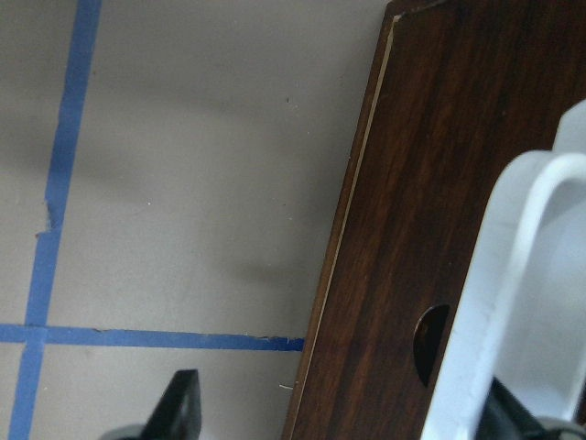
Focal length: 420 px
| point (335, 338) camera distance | 10.2 inches |
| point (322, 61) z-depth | 10.0 inches |
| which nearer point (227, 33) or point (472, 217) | point (472, 217) |
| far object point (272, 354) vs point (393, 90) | point (272, 354) |
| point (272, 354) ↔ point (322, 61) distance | 7.4 inches |
